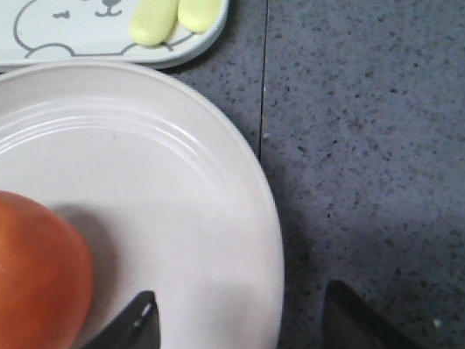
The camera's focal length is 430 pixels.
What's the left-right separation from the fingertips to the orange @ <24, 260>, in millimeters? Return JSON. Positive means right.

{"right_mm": -66}

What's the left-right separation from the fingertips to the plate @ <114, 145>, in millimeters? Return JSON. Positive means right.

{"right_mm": -58}

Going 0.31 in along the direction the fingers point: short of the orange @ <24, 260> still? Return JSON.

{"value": true}

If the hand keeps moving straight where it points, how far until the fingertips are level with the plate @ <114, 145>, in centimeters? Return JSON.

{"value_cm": 9.4}

